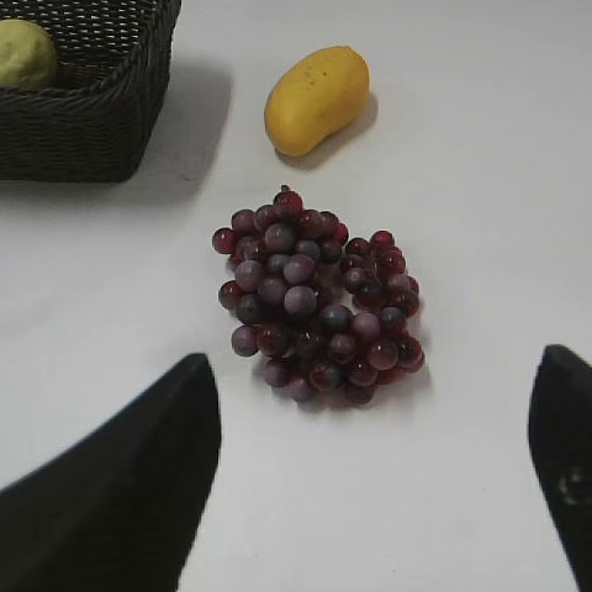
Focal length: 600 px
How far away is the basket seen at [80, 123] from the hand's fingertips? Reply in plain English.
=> Distance is 389 millimeters.
